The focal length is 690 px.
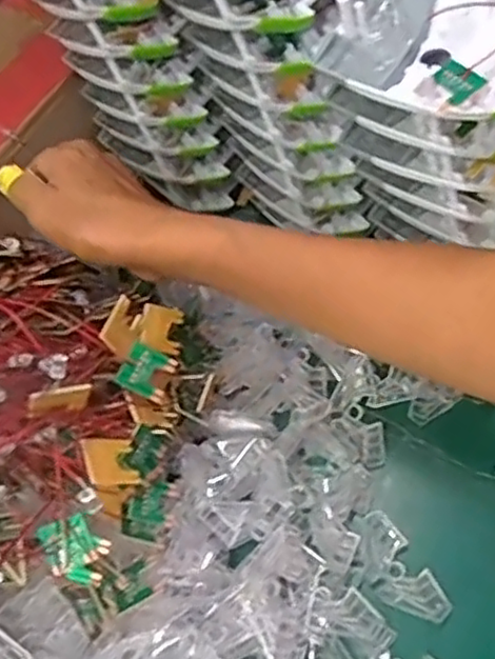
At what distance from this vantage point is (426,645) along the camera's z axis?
36.4cm

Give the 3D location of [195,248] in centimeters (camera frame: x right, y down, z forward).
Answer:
(-2.6, -4.2, 36.5)

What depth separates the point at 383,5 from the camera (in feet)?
1.206

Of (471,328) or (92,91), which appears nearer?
(471,328)

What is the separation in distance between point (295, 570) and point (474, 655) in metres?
0.106

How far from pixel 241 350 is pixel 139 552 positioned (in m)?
0.136

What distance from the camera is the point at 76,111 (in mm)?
519

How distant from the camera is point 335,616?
371 mm

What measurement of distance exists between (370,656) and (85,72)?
0.399m

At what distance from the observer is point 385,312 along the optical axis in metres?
0.335

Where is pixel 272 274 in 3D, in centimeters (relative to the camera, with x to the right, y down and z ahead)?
(1.4, -2.8, 35.6)

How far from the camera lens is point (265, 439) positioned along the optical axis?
407 mm

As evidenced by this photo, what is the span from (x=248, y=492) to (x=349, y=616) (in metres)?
0.088

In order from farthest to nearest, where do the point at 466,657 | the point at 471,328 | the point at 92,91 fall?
the point at 92,91 → the point at 466,657 → the point at 471,328

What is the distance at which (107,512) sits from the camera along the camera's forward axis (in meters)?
0.370

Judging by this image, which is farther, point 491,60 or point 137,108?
point 137,108

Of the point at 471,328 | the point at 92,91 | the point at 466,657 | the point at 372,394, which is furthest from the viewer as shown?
the point at 92,91

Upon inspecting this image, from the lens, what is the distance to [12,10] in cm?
54.2

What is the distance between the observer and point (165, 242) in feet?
1.209

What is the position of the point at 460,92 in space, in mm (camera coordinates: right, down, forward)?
(97, -108, 307)

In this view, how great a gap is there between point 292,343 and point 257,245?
106 mm

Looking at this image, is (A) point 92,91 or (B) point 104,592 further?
(A) point 92,91

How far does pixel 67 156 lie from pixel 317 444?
0.221m
